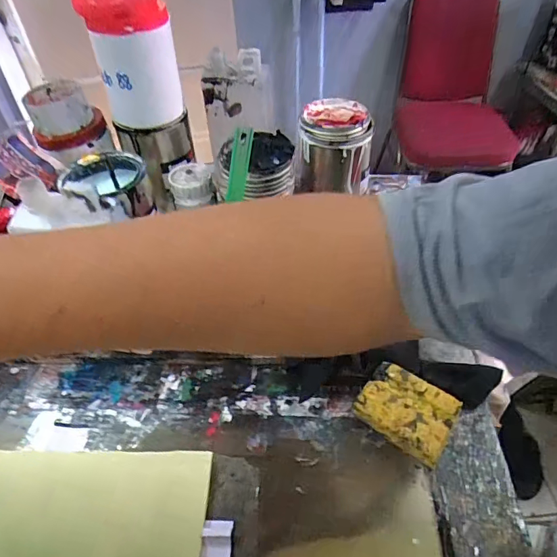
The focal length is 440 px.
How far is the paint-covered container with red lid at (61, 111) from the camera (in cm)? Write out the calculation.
Edges: (34, 135), (101, 112)
Physical span ≈ 10.2 cm
Span in pixels = √((101 − 34)² + (135 − 112)²) = 71 px
Distance = focal length × physical span / span in pixels = 440 × 10.2 / 71 = 63.2 cm
